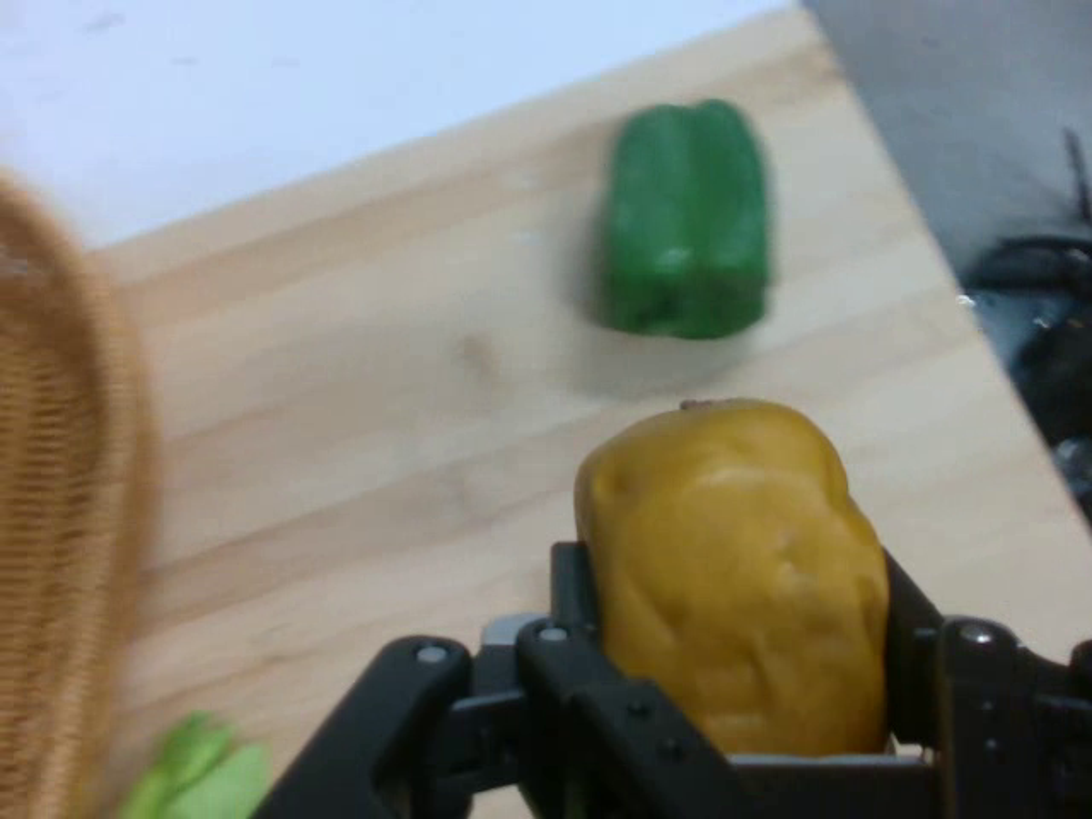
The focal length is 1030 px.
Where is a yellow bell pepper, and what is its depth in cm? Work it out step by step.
Pixel: (741, 572)
Endpoints: (600, 601), (885, 565)
Apparent span = √((885 − 600)² + (601 − 565)²) = 287 px
Actual span ≈ 4.4 cm
Distance = focal length × actual span ÷ apparent span = 1030 × 4.4 ÷ 287 = 15.8 cm
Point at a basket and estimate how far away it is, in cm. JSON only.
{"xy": [77, 495], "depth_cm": 40.1}
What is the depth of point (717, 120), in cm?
37.8
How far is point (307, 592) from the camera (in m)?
0.391
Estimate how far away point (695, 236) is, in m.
0.355
